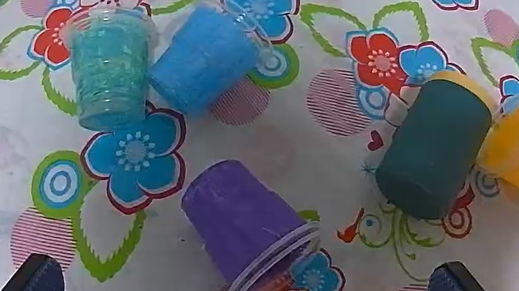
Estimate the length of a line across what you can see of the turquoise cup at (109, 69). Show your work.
Real span ≈ 5.9 cm
Endpoints: (72, 71), (149, 68)
Apparent span = √((149 - 72)² + (71 - 68)²) = 77 px
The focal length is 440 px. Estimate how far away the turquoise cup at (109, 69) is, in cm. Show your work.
Depth = focal length · real span / apparent span = 440 · 5.9 / 77 = 33.7 cm
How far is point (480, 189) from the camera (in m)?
0.337
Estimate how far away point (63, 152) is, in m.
0.342
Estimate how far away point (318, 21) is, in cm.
40.5
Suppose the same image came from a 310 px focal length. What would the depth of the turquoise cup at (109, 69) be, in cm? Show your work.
Depth = focal length · real span / apparent span = 310 · 5.9 / 77 = 23.8 cm
